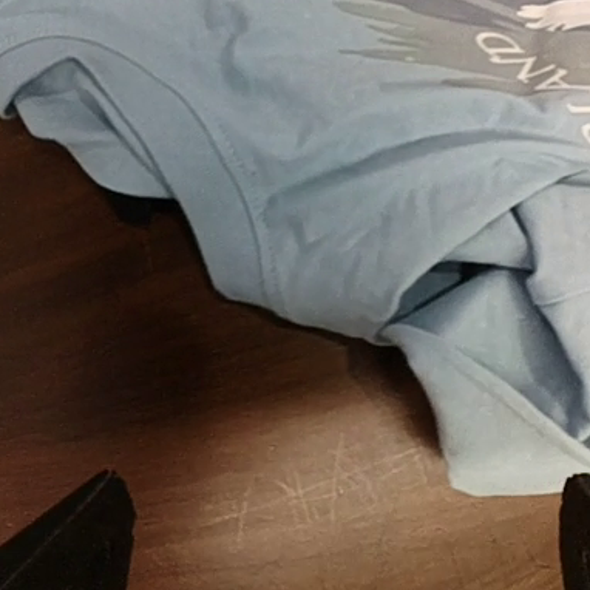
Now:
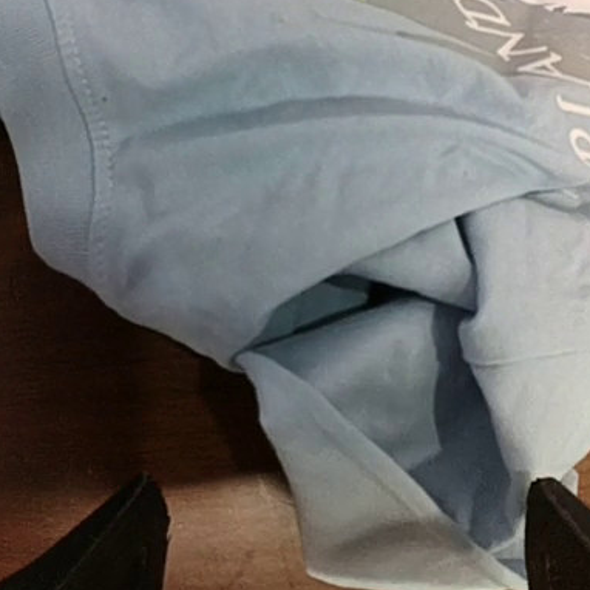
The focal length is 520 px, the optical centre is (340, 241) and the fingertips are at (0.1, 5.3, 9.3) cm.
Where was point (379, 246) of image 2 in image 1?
[464, 237]
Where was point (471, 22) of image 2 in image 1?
[494, 57]
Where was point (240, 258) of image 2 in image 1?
[376, 263]
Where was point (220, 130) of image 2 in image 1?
[340, 180]
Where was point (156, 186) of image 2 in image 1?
[305, 226]
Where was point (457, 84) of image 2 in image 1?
[494, 112]
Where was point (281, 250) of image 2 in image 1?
[402, 253]
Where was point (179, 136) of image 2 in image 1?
[313, 189]
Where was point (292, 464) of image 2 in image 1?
[436, 393]
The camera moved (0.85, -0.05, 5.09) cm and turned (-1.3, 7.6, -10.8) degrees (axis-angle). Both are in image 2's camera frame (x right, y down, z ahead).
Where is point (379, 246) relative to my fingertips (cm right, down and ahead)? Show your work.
Match in image 1: (464, 237)
Lens distortion: too large to triangulate
Depth ≈ 10.5 cm
Right of the camera = (x - centre x) * depth / focal length = (379 - 340) * 10.5 / 520 = 0.8 cm
Down from the camera = (y - centre y) * depth / focal length = (246 - 241) * 10.5 / 520 = 0.1 cm
Offset = (right, down, depth) - fingertips = (0.8, 0.1, 10.5) - (0.1, 5.3, 9.3) = (0.7, -5.2, 1.2) cm
Would closing now pinch that exact spot? no
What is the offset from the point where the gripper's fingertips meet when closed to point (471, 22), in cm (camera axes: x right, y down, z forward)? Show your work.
Match in image 1: (494, 57)
Lens distortion: too large to triangulate
Depth ≈ 14.0 cm
Right of the camera ≈ 3.9 cm
Down from the camera ≈ -6.4 cm
Offset = (right, down, depth) - fingertips = (3.9, -6.4, 14.0) - (0.1, 5.3, 9.3) = (3.8, -11.7, 4.7) cm
Would closing now pinch that exact spot? no
